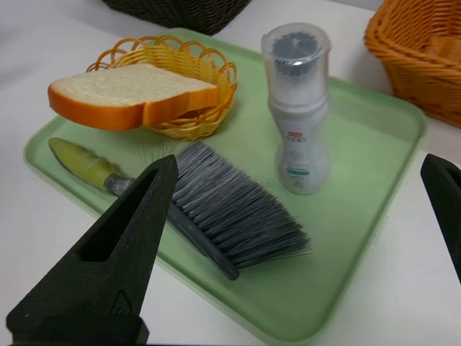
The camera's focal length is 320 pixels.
Teleop here, how wide is the bottle at pixel 295,44 so I can set the jaws? Give it in m. Reply in plain English. Measured across, the bottle at pixel 295,44 comes to 0.039 metres.
